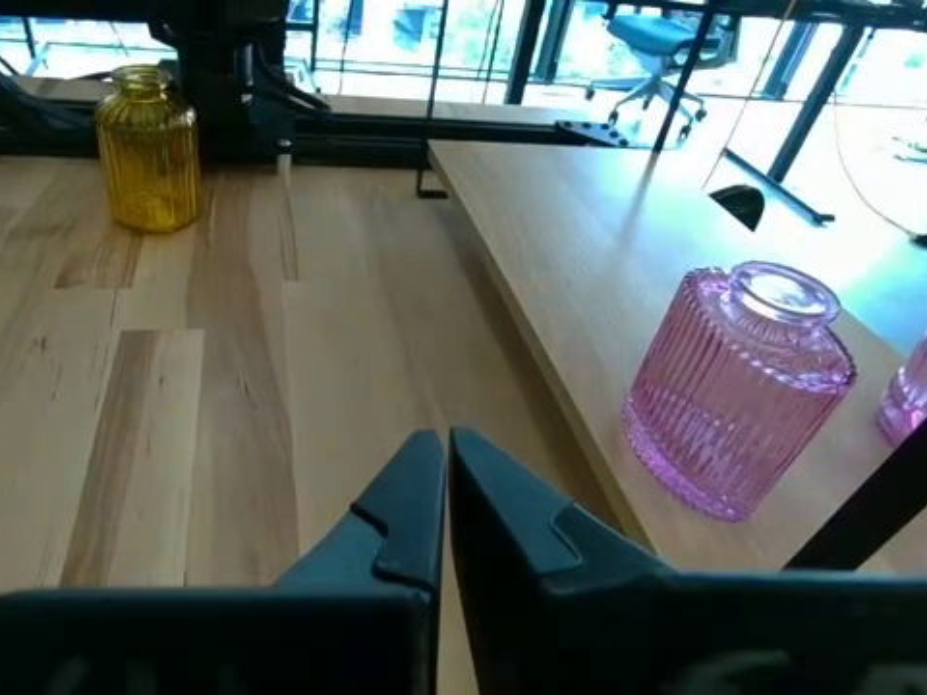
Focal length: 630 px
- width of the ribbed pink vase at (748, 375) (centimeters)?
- 6.2 centimeters or so.
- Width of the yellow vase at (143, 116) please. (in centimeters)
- Something like 5.8 centimeters.
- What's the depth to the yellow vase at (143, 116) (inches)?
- Approximately 14.9 inches.
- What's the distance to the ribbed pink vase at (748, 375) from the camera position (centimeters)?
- Looks like 19.9 centimeters.
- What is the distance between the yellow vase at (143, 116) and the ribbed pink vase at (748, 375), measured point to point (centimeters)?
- ~35.0 centimeters
